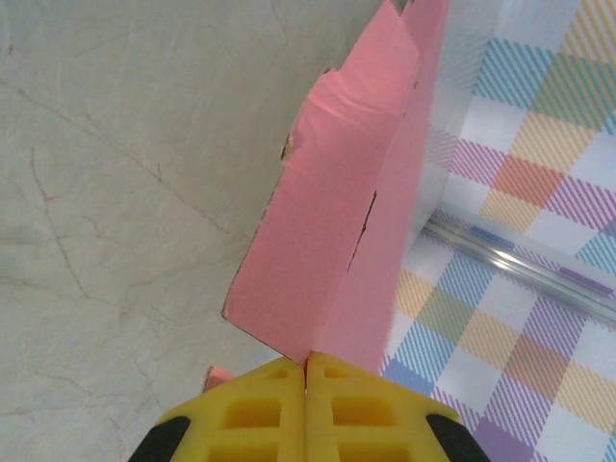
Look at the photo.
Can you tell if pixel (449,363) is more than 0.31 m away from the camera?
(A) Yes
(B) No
A
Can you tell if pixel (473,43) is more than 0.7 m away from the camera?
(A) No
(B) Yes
A
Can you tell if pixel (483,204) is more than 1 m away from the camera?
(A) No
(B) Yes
A
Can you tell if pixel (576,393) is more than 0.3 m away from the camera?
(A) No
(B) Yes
B
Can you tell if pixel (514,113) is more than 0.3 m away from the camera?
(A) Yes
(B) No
A
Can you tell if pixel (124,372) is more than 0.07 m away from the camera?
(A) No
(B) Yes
B
